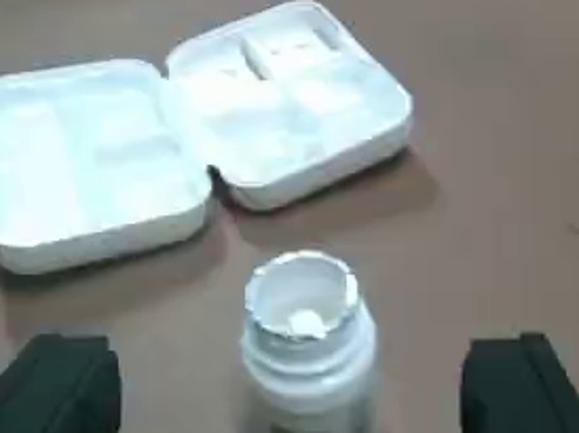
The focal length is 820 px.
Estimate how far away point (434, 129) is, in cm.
32.7
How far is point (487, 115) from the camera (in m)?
0.333
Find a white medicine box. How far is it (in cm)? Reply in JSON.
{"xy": [191, 138], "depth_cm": 31.0}
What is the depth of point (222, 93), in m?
0.331
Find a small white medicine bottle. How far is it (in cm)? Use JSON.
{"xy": [303, 368], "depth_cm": 18.6}
